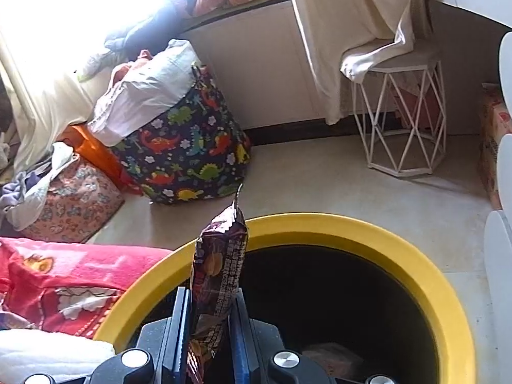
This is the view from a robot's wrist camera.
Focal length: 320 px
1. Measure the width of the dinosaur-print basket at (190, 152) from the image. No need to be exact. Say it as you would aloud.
four hundred ninety-five millimetres
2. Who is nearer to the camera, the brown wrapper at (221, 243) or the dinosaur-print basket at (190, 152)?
the brown wrapper
